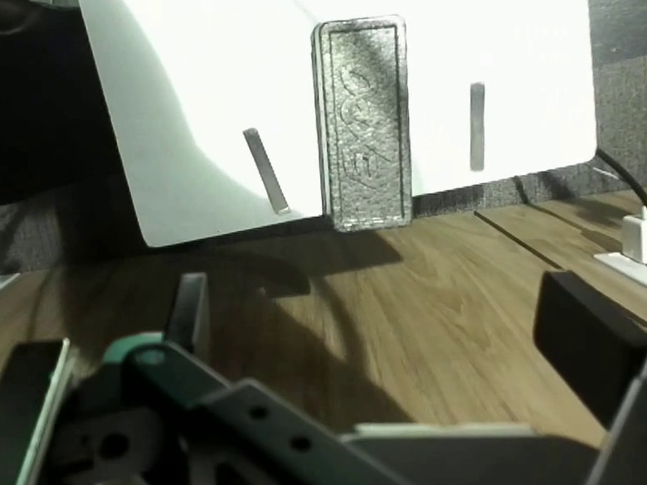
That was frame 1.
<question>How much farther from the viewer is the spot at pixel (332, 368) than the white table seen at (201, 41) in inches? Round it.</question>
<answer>11 in.</answer>
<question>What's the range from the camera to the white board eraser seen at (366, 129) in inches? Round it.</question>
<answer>14 in.</answer>
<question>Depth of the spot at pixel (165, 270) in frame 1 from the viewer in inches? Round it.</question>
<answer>43 in.</answer>
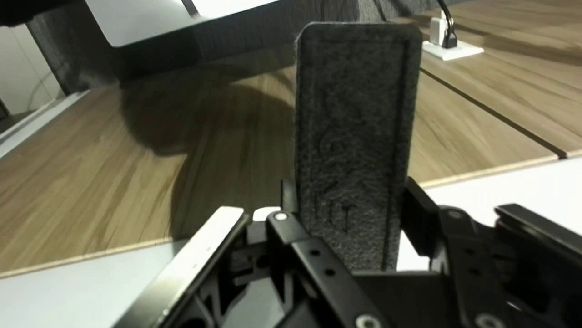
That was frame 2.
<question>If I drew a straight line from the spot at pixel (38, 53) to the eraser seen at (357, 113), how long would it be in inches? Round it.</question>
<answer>53 in.</answer>
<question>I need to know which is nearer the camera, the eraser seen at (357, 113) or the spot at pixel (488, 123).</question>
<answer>The eraser seen at (357, 113).</answer>
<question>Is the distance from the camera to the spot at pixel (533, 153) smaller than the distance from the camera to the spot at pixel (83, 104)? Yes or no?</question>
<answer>Yes.</answer>
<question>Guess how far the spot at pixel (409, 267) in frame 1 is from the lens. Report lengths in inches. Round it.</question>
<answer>37 in.</answer>
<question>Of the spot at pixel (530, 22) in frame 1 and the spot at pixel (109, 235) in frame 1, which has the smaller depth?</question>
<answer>The spot at pixel (530, 22) in frame 1.</answer>
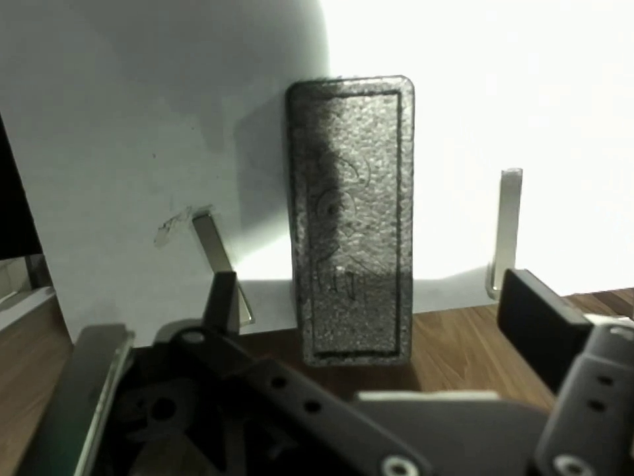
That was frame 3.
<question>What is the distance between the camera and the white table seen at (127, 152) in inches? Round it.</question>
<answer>9 in.</answer>
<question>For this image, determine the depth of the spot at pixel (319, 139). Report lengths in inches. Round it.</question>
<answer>8 in.</answer>
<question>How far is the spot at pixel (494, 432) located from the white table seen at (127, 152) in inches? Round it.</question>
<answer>8 in.</answer>
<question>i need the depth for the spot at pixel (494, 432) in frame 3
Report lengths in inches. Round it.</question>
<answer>4 in.</answer>
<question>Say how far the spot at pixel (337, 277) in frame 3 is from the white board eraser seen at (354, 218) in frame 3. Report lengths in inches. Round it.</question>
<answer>1 in.</answer>
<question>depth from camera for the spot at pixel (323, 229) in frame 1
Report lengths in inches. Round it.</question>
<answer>48 in.</answer>
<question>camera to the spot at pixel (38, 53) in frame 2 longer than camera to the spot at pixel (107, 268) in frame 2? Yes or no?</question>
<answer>Yes.</answer>
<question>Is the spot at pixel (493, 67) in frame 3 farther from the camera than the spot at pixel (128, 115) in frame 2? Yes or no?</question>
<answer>No.</answer>
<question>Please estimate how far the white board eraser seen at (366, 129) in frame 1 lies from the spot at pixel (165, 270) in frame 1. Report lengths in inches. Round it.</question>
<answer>31 in.</answer>
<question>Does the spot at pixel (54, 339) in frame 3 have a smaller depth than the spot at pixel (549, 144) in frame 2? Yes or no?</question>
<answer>No.</answer>
